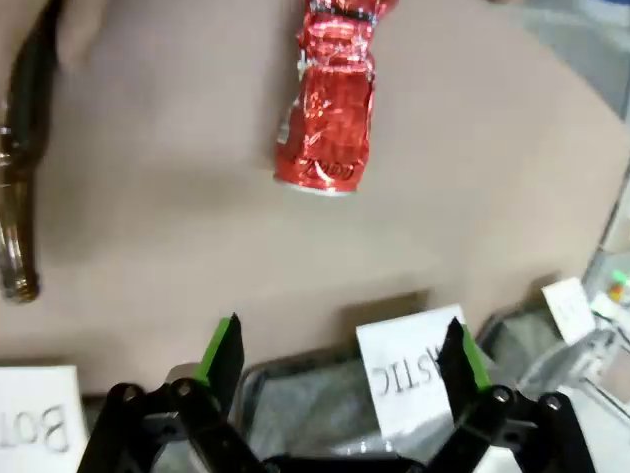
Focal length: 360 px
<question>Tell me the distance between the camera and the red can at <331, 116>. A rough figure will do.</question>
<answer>19 centimeters</answer>
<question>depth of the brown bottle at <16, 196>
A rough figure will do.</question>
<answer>13 centimeters</answer>
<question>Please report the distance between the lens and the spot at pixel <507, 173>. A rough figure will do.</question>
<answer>35 centimeters</answer>
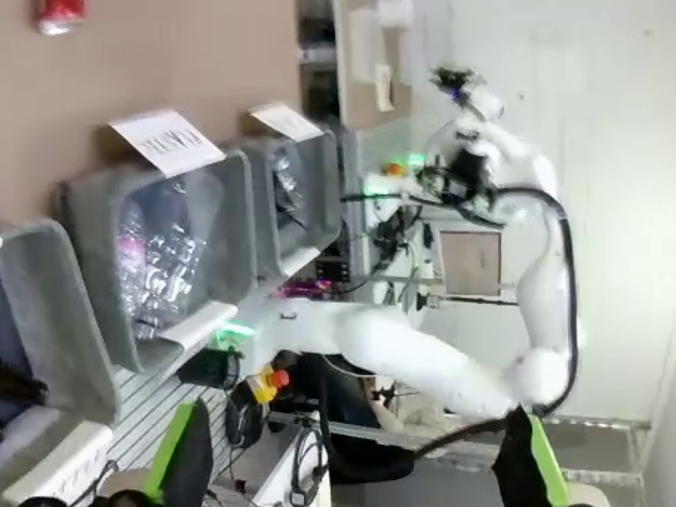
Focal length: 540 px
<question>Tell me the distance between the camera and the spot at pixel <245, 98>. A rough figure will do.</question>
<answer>93 centimeters</answer>
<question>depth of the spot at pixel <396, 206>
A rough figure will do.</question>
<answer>229 centimeters</answer>
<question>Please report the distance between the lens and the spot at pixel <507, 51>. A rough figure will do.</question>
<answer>319 centimeters</answer>
